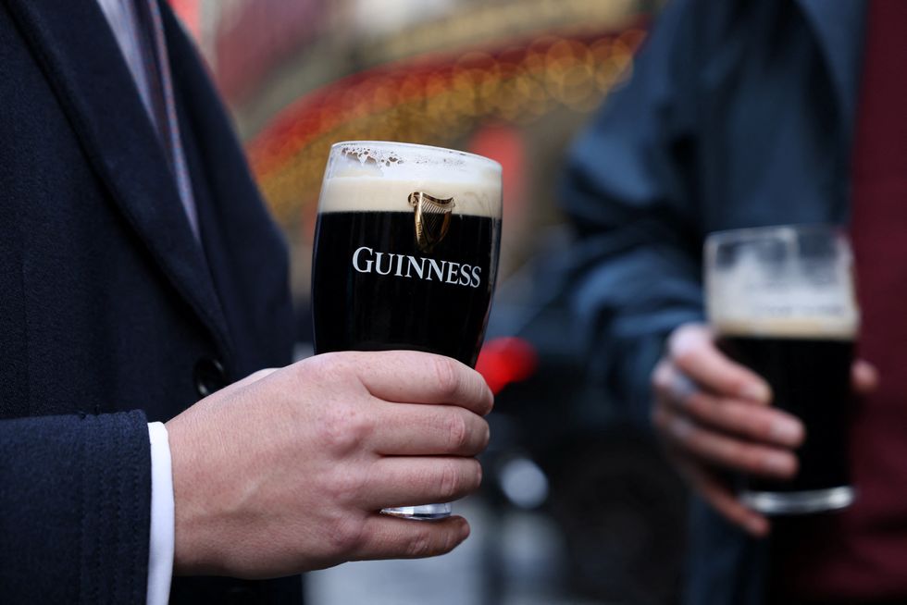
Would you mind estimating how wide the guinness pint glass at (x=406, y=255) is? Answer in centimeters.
7.9cm

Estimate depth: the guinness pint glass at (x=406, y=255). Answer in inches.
23.2in

